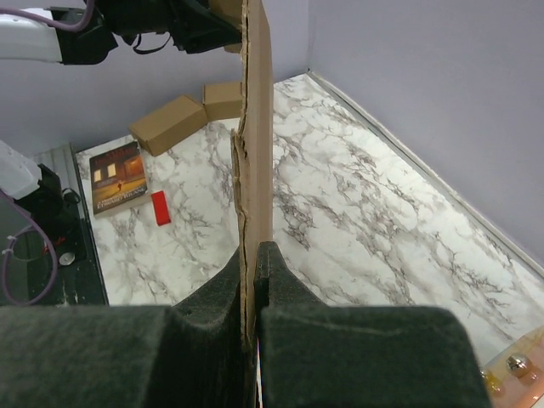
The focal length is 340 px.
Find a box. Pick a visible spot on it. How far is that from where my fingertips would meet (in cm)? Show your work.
Where the fingertips would meet: at (258, 246), depth ≈ 14.9 cm
Box: at (159, 131), depth ≈ 83.2 cm
Ahead = object depth − fingertip depth = 83.2 − 14.9 = 68.3 cm
Right of the fingertips ≈ -27.8 cm
Down from the fingertips ≈ -20.3 cm
Distance = √(ahead² + right² + down²) = √(68.3² + (-27.8)² + (-20.3)²) = 76.5 cm
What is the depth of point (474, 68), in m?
0.591
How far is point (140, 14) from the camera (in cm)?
39.8
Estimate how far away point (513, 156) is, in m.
0.589
